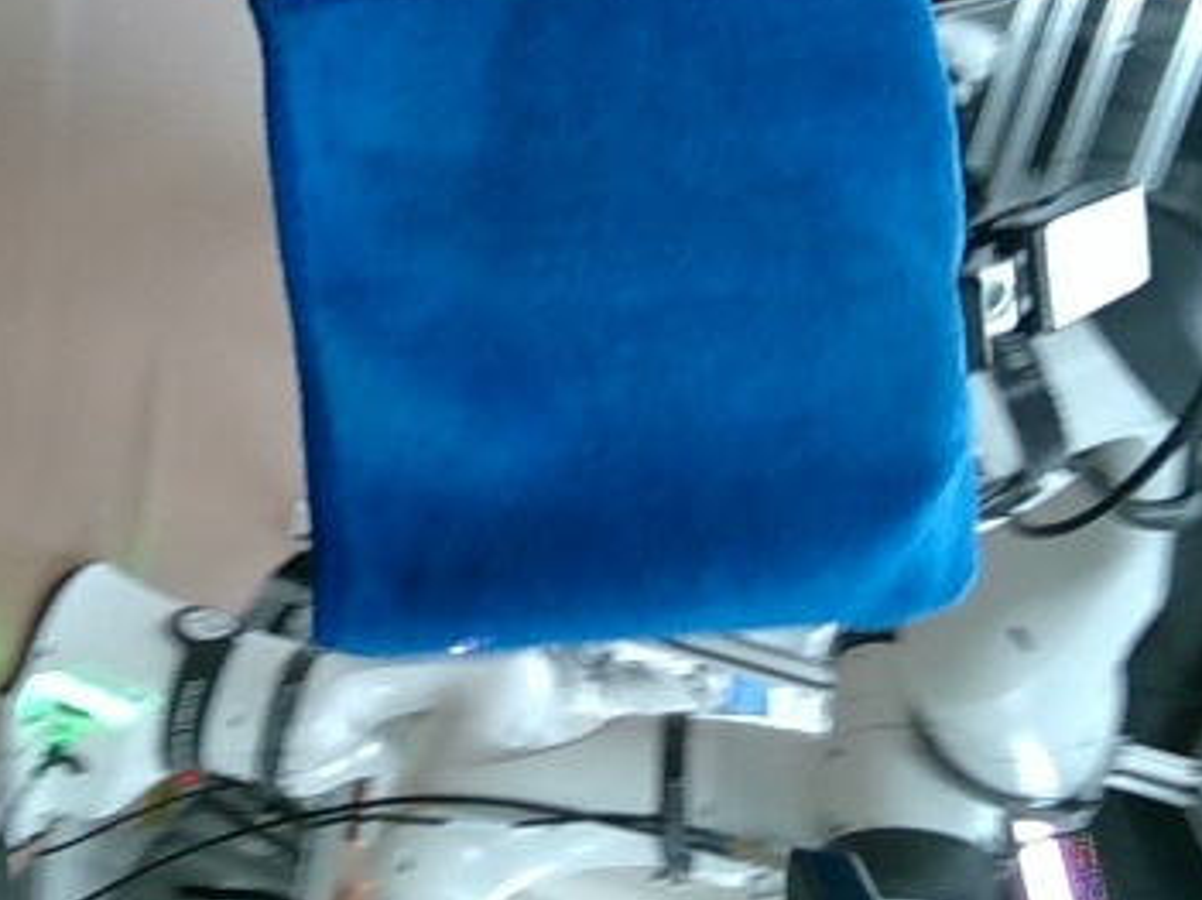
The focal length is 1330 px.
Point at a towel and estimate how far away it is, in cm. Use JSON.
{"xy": [614, 165], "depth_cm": 20.8}
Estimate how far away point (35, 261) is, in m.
0.815
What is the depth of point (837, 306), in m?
0.208
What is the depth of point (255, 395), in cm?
129.0
